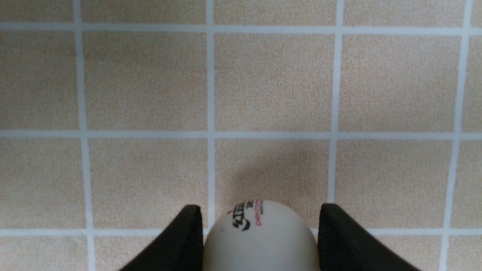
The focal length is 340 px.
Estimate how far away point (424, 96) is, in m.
0.134
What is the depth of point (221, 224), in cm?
11.0
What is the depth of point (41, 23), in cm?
12.5
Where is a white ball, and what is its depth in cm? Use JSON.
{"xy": [260, 240], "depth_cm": 9.8}
